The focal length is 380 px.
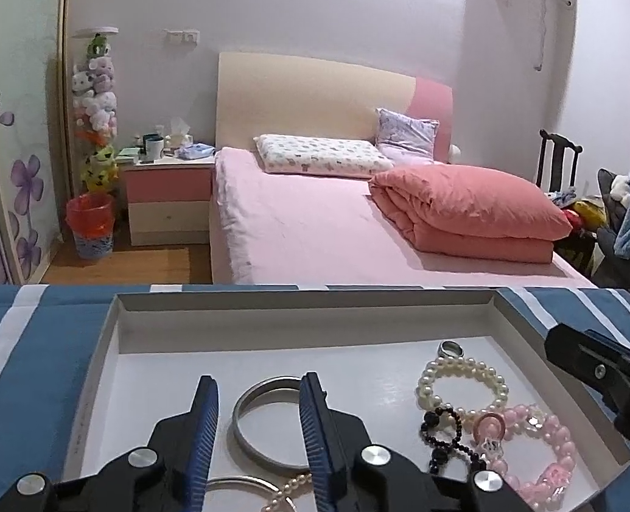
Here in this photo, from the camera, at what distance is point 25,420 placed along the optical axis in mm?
154

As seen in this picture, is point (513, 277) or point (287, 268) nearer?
point (287, 268)

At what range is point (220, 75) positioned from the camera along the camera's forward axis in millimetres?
1796

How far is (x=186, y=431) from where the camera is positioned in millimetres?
82

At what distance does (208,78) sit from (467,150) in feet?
5.823

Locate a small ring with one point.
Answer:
[450,350]

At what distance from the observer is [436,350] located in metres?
0.277

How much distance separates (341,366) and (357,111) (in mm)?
2045

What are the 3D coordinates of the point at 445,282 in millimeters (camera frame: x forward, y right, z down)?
(1037, 377, 70)

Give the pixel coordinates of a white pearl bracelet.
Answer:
(461, 383)

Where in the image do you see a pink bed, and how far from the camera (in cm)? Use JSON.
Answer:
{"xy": [321, 225], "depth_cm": 124.5}

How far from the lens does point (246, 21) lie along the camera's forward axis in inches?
68.68

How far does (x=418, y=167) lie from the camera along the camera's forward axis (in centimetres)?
134.4

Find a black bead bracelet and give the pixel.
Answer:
(446, 432)

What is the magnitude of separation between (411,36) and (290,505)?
8.089ft

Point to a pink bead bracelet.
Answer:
[546,462]

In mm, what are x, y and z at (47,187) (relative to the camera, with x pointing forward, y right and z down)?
(1516, -1315, -380)

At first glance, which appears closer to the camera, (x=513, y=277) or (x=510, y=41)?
(x=513, y=277)

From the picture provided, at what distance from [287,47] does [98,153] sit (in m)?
1.168

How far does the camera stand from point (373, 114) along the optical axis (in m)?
2.096

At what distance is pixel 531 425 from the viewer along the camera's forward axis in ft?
0.695

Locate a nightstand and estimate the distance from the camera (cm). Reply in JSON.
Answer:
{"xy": [169, 201], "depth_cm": 174.6}

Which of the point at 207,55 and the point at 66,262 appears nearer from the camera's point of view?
the point at 66,262
